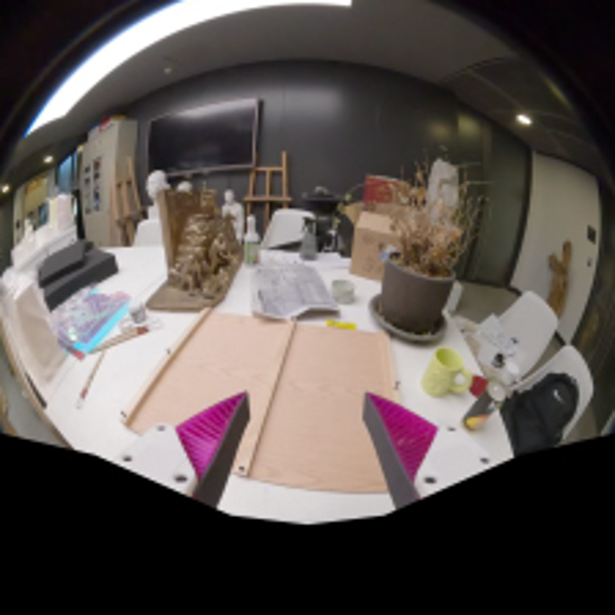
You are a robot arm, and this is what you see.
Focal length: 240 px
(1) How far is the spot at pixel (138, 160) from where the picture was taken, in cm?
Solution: I'd estimate 203.5 cm.
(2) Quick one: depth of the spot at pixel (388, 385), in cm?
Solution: 50.5 cm.
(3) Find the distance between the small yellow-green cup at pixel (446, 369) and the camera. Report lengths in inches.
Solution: Depth: 17.4 in.
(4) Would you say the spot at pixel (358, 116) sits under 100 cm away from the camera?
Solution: No
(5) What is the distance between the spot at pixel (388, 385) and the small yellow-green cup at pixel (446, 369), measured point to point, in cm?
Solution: It comes to 13.8 cm.
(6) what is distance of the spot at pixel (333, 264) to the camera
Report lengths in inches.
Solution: Maybe 44.1 in.
